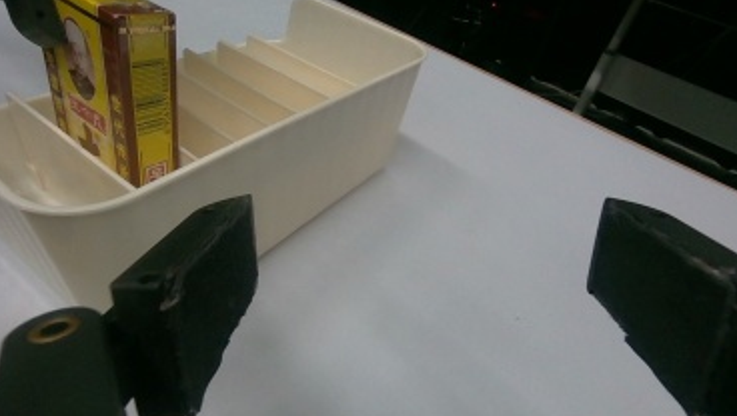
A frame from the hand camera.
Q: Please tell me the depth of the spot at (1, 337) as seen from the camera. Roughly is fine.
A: Around 0.19 meters.
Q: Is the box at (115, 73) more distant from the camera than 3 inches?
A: Yes.
